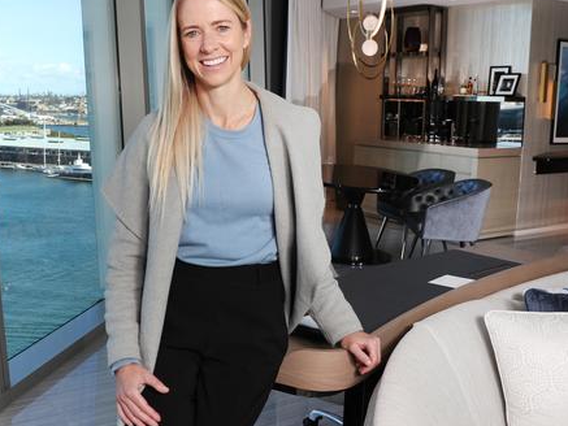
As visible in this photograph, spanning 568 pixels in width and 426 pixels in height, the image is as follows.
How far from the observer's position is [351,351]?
146 centimetres

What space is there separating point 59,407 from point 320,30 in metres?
6.31

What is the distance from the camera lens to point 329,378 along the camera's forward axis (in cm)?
147

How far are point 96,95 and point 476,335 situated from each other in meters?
3.06

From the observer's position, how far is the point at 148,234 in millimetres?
1324

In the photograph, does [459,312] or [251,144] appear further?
[459,312]

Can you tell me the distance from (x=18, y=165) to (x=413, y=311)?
242 centimetres

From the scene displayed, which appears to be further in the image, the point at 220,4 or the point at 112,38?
the point at 112,38

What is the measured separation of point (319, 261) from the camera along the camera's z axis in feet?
4.63

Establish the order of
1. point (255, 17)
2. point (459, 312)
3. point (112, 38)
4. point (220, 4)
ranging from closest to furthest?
1. point (220, 4)
2. point (459, 312)
3. point (112, 38)
4. point (255, 17)

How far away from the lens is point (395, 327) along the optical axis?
63.0 inches

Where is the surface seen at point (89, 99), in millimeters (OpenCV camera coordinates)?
(-1199, -699, 3910)

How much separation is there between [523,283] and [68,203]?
8.83 ft

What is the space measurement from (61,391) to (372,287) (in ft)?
5.97

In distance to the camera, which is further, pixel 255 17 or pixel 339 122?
pixel 339 122

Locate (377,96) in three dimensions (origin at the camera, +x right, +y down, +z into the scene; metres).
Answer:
(1.22, -1.52, 8.42)

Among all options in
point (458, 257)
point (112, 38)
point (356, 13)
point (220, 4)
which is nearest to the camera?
point (220, 4)

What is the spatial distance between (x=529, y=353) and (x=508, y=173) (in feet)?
18.5

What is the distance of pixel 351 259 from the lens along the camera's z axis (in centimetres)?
555

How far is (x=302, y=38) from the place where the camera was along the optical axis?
24.8 ft

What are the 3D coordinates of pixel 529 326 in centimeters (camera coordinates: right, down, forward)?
(61, 28, 161)

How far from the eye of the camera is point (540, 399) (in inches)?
62.2

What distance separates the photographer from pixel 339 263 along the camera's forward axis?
5.58 metres
